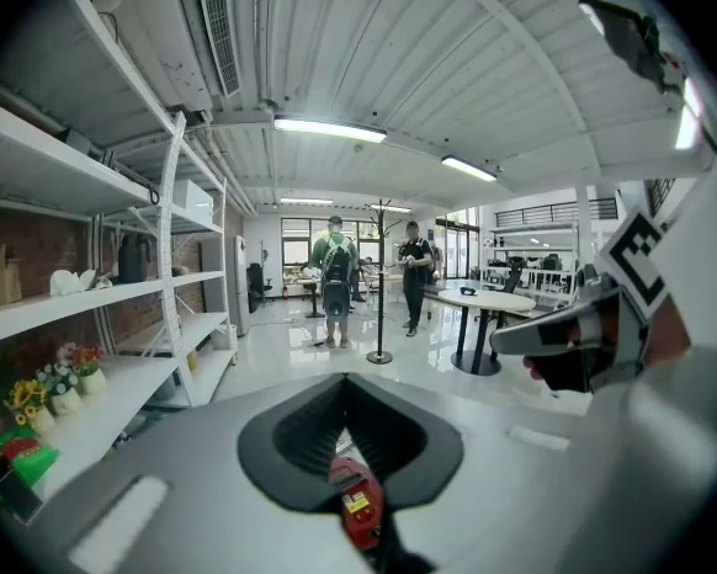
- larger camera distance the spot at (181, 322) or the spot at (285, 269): The spot at (285, 269).
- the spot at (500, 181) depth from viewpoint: 10.0 ft.
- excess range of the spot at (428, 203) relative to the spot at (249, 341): 7.2 ft.
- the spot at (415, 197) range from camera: 14.2 ft.
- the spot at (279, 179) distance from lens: 10.7 ft.
